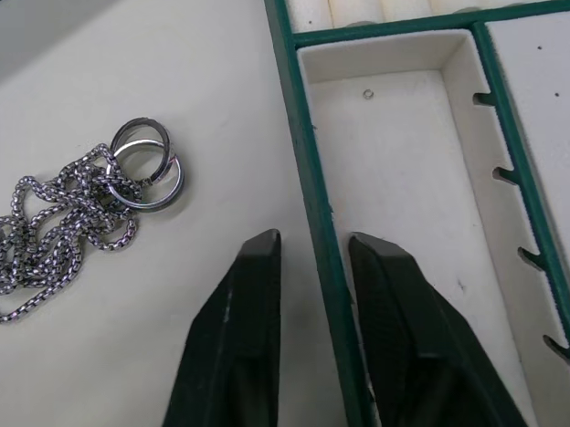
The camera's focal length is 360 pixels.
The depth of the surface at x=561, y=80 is 9.4cm.
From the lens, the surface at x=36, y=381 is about 9.7cm away.
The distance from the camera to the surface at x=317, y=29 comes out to 10.1cm.
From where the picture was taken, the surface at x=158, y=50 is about 11.8cm away.
